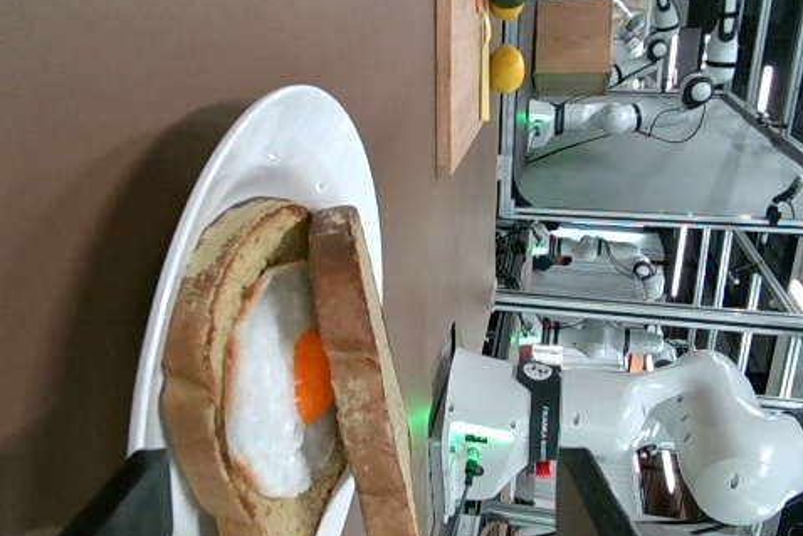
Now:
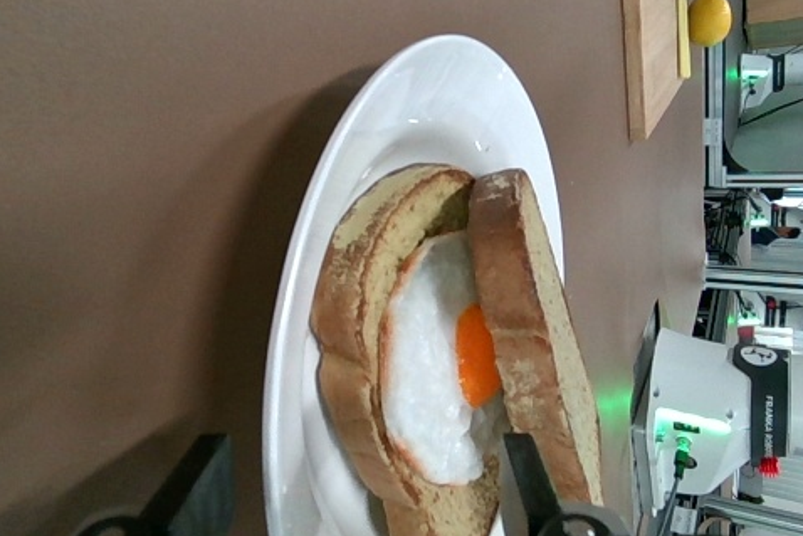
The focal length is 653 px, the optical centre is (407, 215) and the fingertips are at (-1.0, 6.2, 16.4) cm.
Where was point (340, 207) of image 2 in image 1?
[195, 240]
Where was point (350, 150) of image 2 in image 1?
[213, 192]
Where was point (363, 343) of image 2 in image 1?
[210, 367]
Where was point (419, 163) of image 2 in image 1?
[261, 197]
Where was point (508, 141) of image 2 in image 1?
[341, 180]
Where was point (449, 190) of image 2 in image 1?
[289, 223]
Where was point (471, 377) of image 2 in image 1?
[305, 396]
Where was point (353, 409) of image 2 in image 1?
[196, 430]
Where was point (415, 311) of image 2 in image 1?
[259, 336]
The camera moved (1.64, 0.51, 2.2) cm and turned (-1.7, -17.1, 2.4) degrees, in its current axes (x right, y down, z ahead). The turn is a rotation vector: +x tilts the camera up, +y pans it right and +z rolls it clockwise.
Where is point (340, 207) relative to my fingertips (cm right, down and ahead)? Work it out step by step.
Same point in image 1: (195, 240)
Lens distortion: small
With the camera's turn undone = (195, 240) rotated by (1.7, 17.1, -2.4) degrees = (398, 224)
Disparity in x = 398 - 340 = 58 px
Pixels from centre = 398 - 407 = -9 px
Depth = (focal length × move right - pixels from centre × move ahead) / disparity = (653 × 1.64 - (-9) × 2.2) / 58 = (1070.92 - (-19.8)) / 58 = 1090.72 / 58 = 18.8 cm
Right of the camera = (x - centre x) × depth / focal length = (340 - 407) × 18.8 / 653 = -1.9 cm
Down from the camera = (y - centre y) × depth / focal length = (207 - 215) × 18.8 / 653 = -0.2 cm
From the fingertips = (right, down, depth) - fingertips = (-1.9, -0.2, 18.8) - (-1.0, 6.2, 16.4) = (-0.9, -6.4, 2.4) cm
If I closed now, would that point be between the fingertips? no
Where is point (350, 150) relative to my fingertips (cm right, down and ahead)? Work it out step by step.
Same point in image 1: (213, 192)
Lens distortion: small
With the camera's turn undone = (213, 192) rotated by (1.7, 17.1, -2.4) degrees = (412, 178)
Disparity in x = 412 - 350 = 62 px
Pixels from centre = 412 - 407 = 5 px
Depth = (focal length × move right - pixels from centre × move ahead) / disparity = (653 × 1.64 - 5 × 2.2) / 62 = (1070.92 - 11) / 62 = 1059.92 / 62 = 17.1 cm
Right of the camera = (x - centre x) × depth / focal length = (350 - 407) × 17.1 / 653 = -1.5 cm
Down from the camera = (y - centre y) × depth / focal length = (150 - 215) × 17.1 / 653 = -1.7 cm
From the fingertips = (right, down, depth) - fingertips = (-1.5, -1.7, 17.1) - (-1.0, 6.2, 16.4) = (-0.5, -7.9, 0.7) cm
If I closed now, would that point be between the fingertips? no
